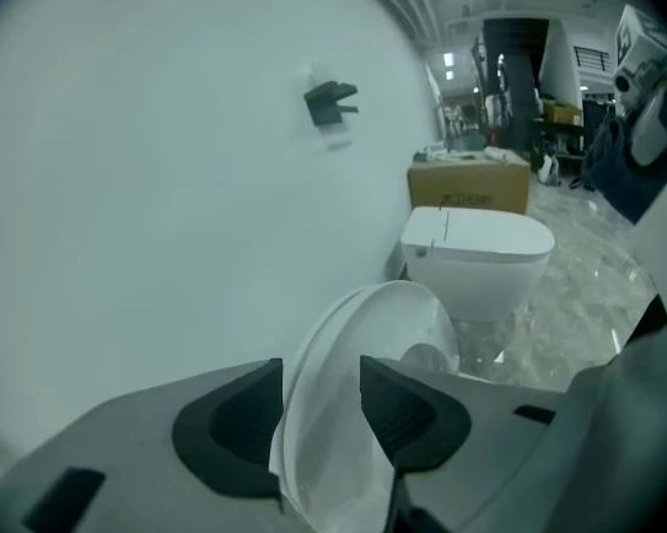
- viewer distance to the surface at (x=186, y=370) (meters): 0.260
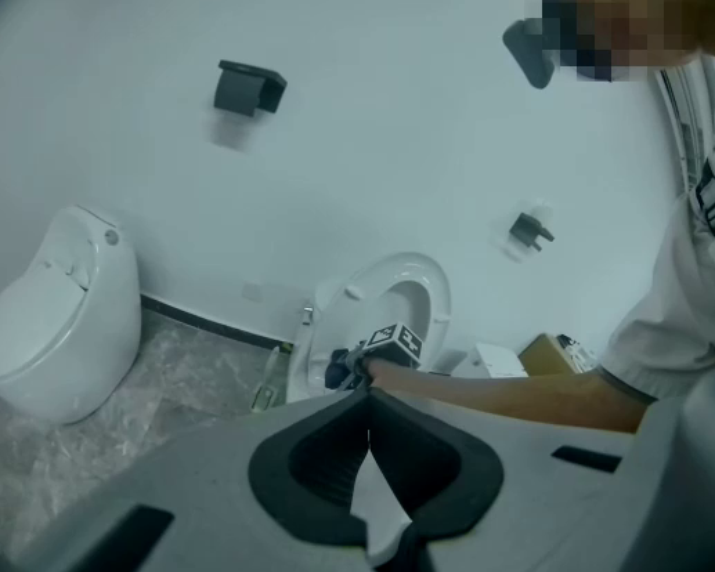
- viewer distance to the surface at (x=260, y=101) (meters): 0.459
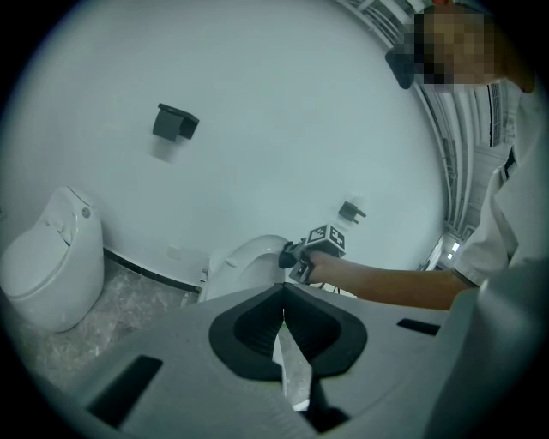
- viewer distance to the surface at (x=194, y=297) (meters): 0.791
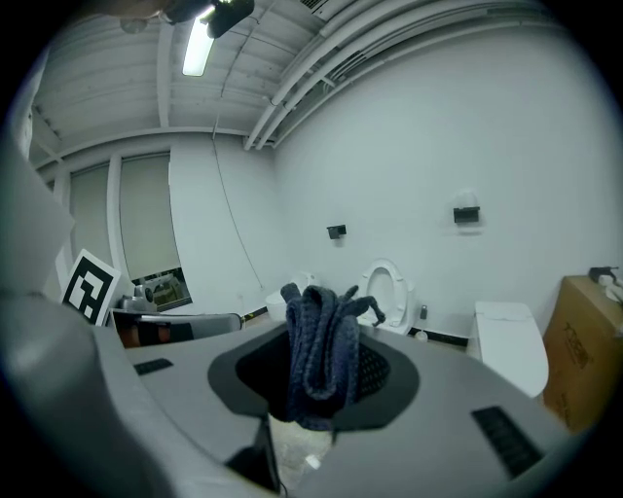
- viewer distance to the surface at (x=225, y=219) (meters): 1.800
